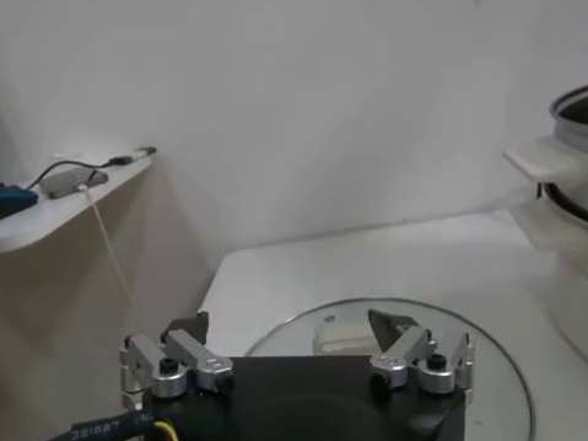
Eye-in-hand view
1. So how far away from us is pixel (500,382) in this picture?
around 37.5 cm
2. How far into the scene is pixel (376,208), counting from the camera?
around 72.9 cm
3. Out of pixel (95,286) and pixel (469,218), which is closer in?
pixel (469,218)
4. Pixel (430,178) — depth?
around 70.3 cm
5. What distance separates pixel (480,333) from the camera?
around 43.9 cm
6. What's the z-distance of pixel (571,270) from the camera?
around 36.6 cm
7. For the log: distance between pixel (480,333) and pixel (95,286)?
around 73.7 cm
